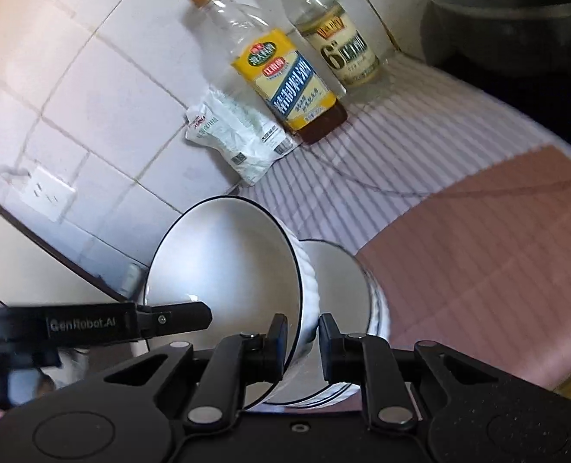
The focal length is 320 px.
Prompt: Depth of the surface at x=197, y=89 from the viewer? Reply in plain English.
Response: Close to 412 millimeters.

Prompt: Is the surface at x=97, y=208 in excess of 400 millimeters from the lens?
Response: Yes

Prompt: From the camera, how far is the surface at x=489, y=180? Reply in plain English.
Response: Depth: 237 millimeters.

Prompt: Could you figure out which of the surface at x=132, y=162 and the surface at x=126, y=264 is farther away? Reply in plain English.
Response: The surface at x=126, y=264 is more distant.

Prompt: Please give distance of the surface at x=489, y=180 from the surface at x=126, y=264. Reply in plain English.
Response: Roughly 619 millimeters.

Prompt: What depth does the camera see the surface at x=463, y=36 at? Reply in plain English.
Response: It's 260 millimeters away.

